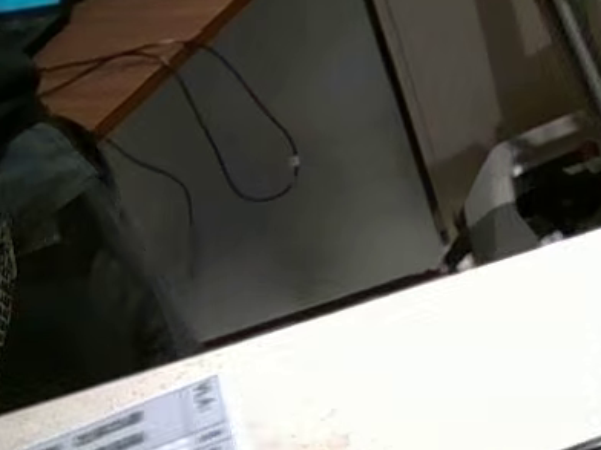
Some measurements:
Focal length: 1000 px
Operator: For pixel (449,0) and pixel (298,386), whose distance to the camera is larger?
Robot: Pixel (449,0), I'd say.
Operator: What's the camera depth reading for pixel (446,433)?
Robot: It's roughly 42.2 centimeters from the lens.
Operator: Is pixel (163,398) nearer to the point the photo was taken from than pixel (433,233)? Return a boolean.
Robot: true
Operator: Out of pixel (528,360) and pixel (557,182), which one is the farther away?
Robot: It would be pixel (557,182).
Operator: distance pixel (163,398) and pixel (528,360)
Robot: About 18.4 centimeters, straight-line.
